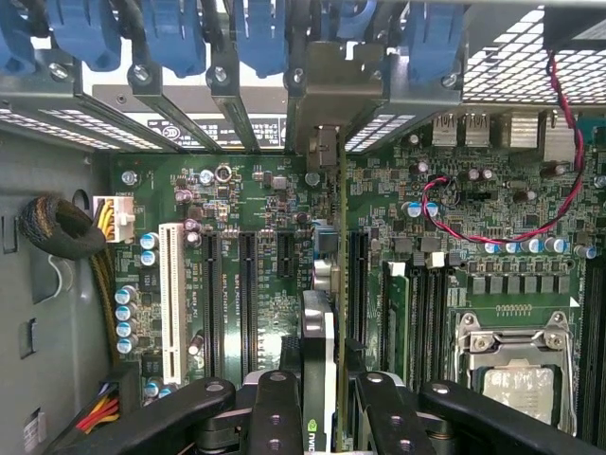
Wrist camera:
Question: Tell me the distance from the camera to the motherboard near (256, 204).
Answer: Its depth is about 209mm.

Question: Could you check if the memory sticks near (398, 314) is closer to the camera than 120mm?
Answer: no

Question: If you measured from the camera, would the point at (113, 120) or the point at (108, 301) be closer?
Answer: The point at (113, 120) is closest.

